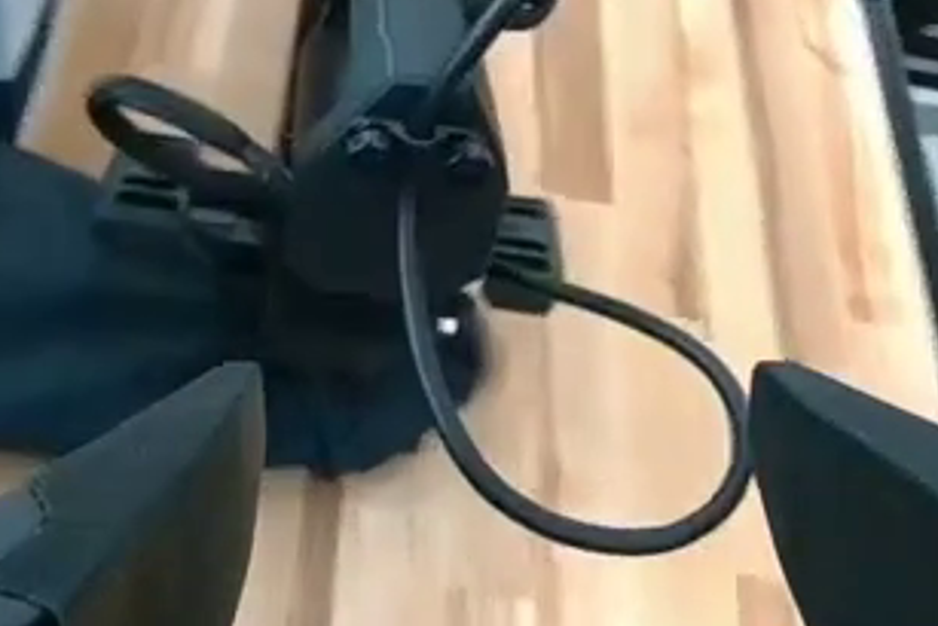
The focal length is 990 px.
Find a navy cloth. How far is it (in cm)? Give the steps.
Location: (22, 328)
Opposite edges: (1, 447), (92, 182)
Apparent size = √((92 − 1)² + (447 − 182)²) = 280 px
True size ≈ 11.4 cm
Depth = focal length × true size ÷ apparent size = 990 × 11.4 ÷ 280 = 40.3 cm
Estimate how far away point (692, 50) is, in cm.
61.1
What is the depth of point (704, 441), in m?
0.48
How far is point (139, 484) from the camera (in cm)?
7.6
